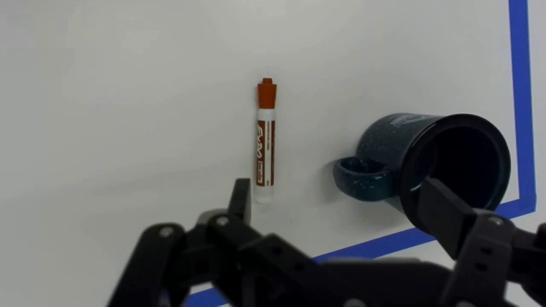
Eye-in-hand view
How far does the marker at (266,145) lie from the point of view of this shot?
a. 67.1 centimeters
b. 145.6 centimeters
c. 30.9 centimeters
c
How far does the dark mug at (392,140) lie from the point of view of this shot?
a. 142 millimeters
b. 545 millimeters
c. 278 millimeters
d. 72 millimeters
c
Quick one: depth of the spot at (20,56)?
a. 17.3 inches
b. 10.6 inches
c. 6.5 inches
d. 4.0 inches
b
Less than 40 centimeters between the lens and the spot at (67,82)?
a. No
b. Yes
b
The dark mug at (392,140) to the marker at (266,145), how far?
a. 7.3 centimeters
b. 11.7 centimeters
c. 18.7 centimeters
b
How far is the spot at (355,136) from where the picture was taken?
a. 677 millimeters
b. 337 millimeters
b
